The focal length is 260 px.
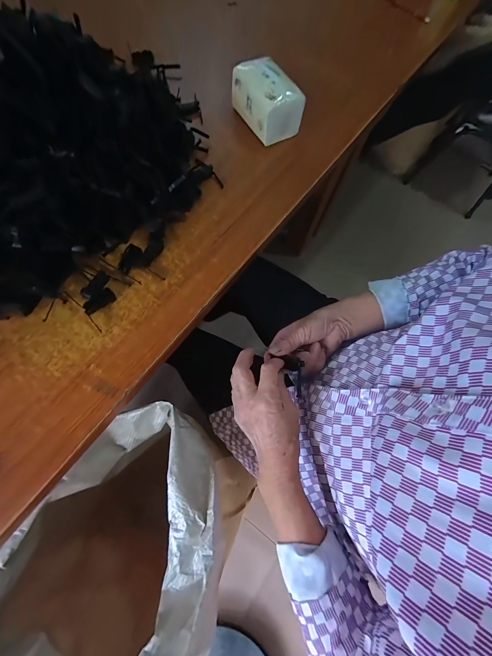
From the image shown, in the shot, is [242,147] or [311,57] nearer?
[242,147]

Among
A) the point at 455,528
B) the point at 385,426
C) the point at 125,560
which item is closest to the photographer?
the point at 455,528

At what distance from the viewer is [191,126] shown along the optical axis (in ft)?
1.627

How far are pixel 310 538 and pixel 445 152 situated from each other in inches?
57.85

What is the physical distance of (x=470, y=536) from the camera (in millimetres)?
150

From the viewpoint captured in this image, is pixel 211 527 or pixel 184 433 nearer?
pixel 211 527

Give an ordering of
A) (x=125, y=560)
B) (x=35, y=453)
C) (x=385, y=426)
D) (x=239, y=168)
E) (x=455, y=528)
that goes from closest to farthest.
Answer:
(x=455, y=528), (x=385, y=426), (x=35, y=453), (x=239, y=168), (x=125, y=560)

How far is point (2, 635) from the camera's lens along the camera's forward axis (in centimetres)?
31.7

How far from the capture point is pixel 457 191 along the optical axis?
1247 millimetres

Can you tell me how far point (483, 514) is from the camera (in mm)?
151

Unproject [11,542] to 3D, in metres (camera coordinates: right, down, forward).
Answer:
(-0.285, 0.261, 0.314)

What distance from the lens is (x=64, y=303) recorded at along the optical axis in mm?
388

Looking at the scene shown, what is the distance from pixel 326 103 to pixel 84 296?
94.5 cm

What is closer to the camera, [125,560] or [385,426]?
[385,426]

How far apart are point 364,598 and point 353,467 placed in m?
0.131

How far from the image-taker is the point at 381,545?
175 mm

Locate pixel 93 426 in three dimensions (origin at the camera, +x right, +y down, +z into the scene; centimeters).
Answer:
(-20.1, 13.0, 34.0)

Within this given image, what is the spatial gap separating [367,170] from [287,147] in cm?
95.0

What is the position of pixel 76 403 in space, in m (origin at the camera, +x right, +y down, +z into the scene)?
(-0.227, 0.102, 0.348)

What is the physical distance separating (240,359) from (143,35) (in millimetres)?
1279

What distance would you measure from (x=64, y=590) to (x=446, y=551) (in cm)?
66.0

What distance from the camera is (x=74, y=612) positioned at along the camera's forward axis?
44.8cm

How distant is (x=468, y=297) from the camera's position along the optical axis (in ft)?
0.787
